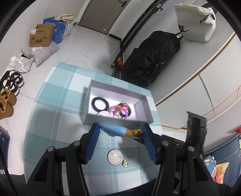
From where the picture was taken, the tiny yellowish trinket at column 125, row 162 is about 19.8 centimeters away.
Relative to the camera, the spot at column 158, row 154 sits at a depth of 6.5 centimeters.
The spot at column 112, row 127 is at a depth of 12.0 centimeters.
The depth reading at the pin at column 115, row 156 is 19.9 centimeters.
